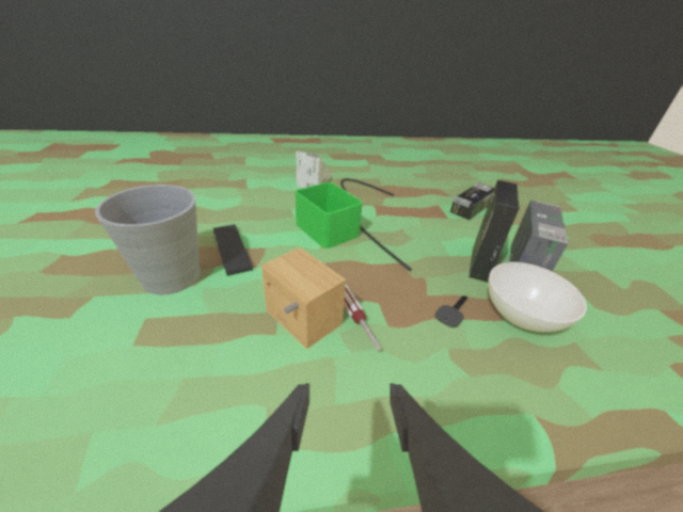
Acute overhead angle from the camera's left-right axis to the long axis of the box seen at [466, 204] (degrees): 47
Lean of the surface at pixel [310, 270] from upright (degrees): 90
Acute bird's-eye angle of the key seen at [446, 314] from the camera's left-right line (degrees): 49
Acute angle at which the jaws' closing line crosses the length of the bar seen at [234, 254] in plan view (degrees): 64
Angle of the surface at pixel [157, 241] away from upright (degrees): 8
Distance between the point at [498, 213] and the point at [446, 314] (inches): 5
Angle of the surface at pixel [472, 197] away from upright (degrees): 89
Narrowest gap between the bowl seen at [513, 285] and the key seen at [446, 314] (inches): 1
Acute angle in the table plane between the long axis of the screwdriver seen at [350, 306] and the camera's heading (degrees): 26
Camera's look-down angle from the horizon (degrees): 36
